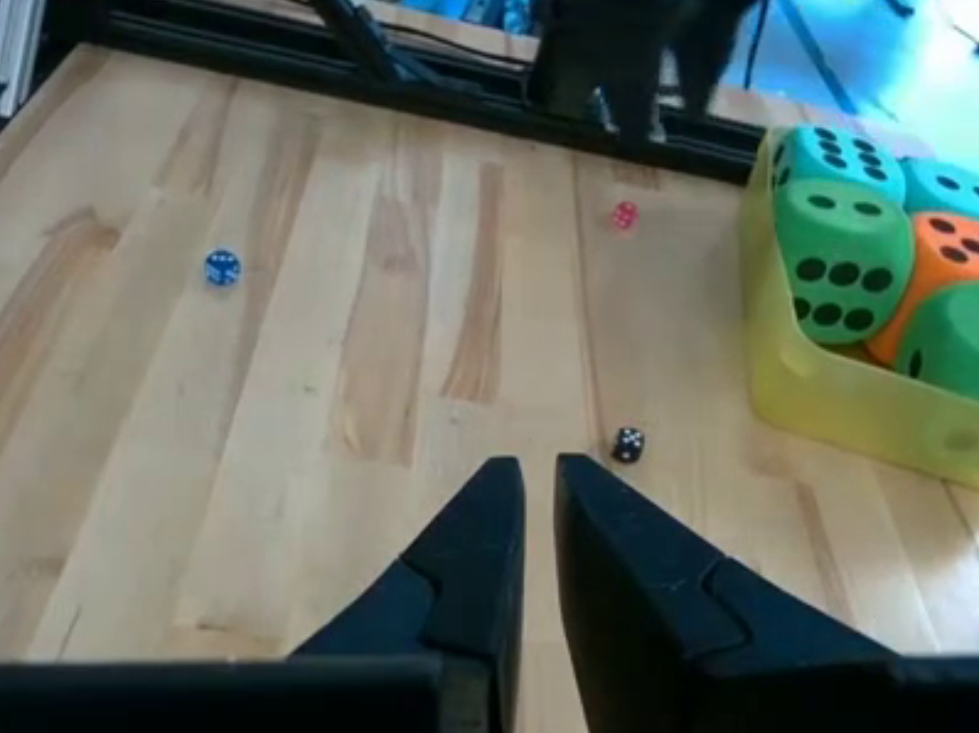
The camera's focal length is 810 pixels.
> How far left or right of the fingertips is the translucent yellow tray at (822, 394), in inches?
7.2 in to the right, more or less.
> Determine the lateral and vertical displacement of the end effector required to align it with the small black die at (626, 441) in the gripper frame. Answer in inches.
Go 2.6 in to the right and 5.0 in down.
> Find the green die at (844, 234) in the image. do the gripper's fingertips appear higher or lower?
The gripper's fingertips are lower in the image.
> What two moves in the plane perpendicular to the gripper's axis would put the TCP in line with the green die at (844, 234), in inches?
The in-plane displacement from the gripper axis to the green die at (844, 234) amounts to 8.0 in to the right and 1.5 in down.
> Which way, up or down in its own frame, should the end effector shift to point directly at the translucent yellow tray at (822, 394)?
Move down.
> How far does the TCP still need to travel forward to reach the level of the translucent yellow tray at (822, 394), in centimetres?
32.0 cm or so.
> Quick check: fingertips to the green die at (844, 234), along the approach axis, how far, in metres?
0.369 m from the fingertips.
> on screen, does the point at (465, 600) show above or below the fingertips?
In the photo, the point at (465, 600) is below the fingertips.
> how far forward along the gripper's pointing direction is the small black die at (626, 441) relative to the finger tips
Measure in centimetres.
28.1 cm along the approach axis.
